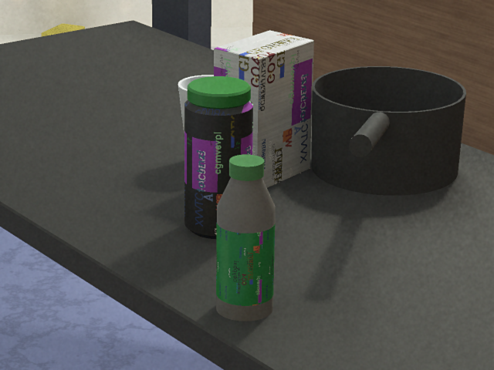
**I need to know: is the pot located at (406, 139) nearer the camera than the bottle located at (245, 243) is?**
no

**Say the depth of the jar located at (213, 145).**
4.5 feet

**Give me the depth of the box located at (275, 97).**
5.0 feet

**Is pixel (274, 153) set back farther from the camera than pixel (472, 91)?**
no

**What's the range from the camera to pixel (35, 222)?**
4.7 feet

**How far are the box located at (275, 97) and the jar located at (213, 145) from each other?**
0.5 feet

**Not the pixel distance, the real one: how far is pixel (472, 91) from the pot located at (406, 139)?**
1.7 feet

**Estimate depth: pixel (274, 85).**
4.9 feet

